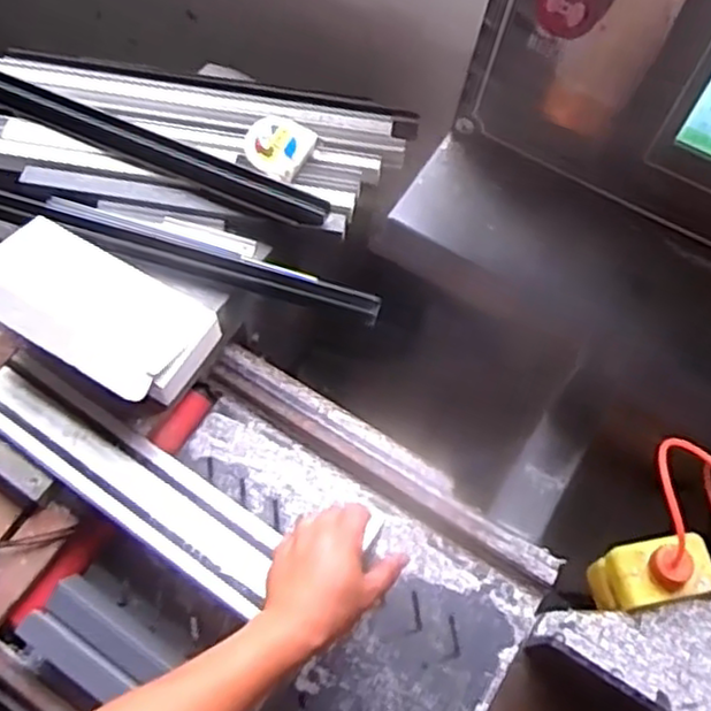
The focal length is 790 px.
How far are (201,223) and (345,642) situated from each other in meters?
0.45

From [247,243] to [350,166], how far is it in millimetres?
146

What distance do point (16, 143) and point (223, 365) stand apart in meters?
0.34

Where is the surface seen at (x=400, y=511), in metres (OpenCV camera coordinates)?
(0.048, 0.165, 0.844)

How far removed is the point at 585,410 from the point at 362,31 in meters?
0.58

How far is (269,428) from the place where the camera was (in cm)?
87.0

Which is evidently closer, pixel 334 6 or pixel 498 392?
pixel 334 6

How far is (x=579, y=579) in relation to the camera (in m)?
0.85

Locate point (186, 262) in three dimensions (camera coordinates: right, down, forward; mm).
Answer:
(-176, -97, 823)

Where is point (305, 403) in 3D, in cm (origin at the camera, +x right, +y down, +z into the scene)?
(-5.6, 5.4, 89.1)

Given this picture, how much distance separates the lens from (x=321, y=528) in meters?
0.66

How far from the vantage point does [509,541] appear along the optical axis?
2.611ft

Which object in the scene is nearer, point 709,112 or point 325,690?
point 709,112

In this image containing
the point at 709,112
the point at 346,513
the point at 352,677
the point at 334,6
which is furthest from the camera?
the point at 334,6

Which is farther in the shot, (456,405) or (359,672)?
(456,405)

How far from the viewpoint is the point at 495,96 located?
1.336 feet

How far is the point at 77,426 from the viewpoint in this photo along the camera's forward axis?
780 millimetres

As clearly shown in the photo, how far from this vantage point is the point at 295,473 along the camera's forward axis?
2.775 ft

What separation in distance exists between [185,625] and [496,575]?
316 mm

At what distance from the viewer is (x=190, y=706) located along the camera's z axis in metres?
0.50

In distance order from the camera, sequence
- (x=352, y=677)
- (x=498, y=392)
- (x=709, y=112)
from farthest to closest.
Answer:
(x=498, y=392), (x=352, y=677), (x=709, y=112)

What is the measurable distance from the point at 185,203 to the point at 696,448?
1.888ft

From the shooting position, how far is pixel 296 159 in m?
0.83
